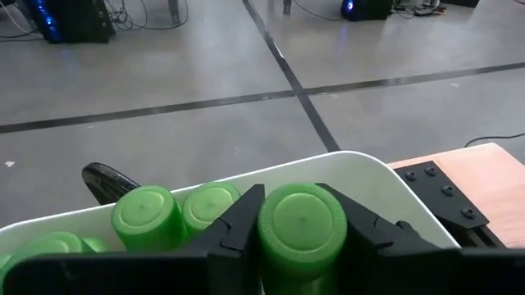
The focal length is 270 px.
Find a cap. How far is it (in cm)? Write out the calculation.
Position in the image: (301, 224)
Edge pixels: (302, 183), (302, 277)
Size in the image = 277 - 183 = 94 px
Real size: about 2.5 cm
Depth = focal length * real size / size in the image = 270 * 2.5 / 94 = 7.2 cm
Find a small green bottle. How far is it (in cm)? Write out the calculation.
Position in the image: (212, 197)
Edge pixels: (185, 221), (228, 184)
Size in the image = sqrt((228 - 185)^2 + (221 - 184)^2) = 57 px
Real size: about 2.1 cm
Depth = focal length * real size / size in the image = 270 * 2.1 / 57 = 9.9 cm
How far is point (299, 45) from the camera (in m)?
2.364
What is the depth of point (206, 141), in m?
1.466
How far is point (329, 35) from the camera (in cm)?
253.6
